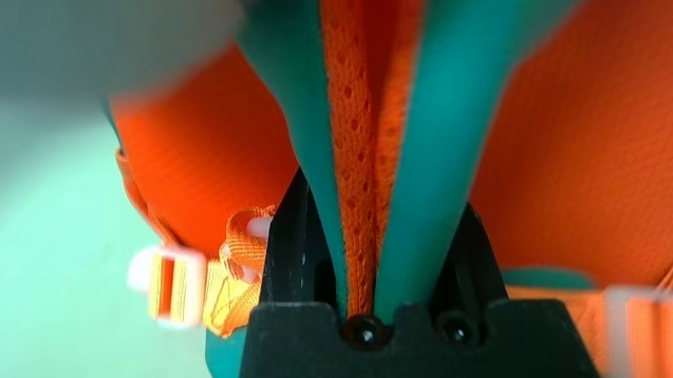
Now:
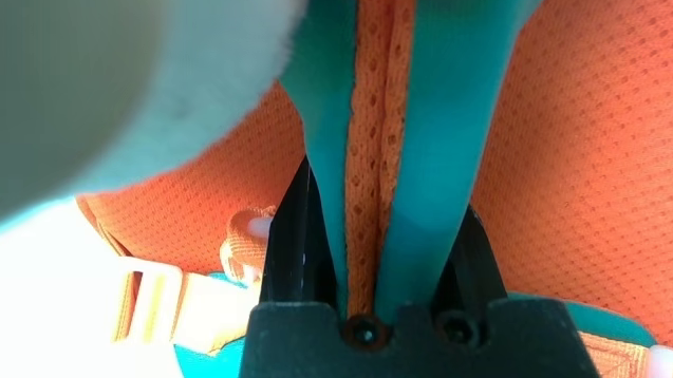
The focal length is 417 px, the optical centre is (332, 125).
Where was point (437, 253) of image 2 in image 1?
on the gripper
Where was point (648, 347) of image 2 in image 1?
[601, 291]
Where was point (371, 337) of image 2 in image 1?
on the gripper
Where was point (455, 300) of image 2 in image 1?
on the gripper
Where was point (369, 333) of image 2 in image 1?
on the gripper
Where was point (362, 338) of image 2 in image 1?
on the gripper
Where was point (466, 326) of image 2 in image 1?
on the gripper
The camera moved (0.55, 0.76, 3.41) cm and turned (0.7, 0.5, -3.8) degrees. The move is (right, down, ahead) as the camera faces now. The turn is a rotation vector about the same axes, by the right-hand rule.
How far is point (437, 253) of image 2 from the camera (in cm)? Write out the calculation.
Same point in image 1: it moves with the camera, so can't triangulate
Estimated depth ≈ 7.1 cm
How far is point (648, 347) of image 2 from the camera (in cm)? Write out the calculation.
Same point in image 1: (601, 291)
Lens distortion: small
Without the rotation = (601, 291) rotated by (-0.7, -0.5, 3.8) degrees = (586, 313)
Parallax in x = 586 - 648 = -62 px
Pixels from centre = 586 - 332 = 254 px
Depth = (focal length × move right - pixels from centre × move ahead) / parallax = (417 × 0.55 - 254 × 3.41) / (-62) = (229.35 - 866.14) / (-62) = -636.79 / (-62) = 10.3 cm
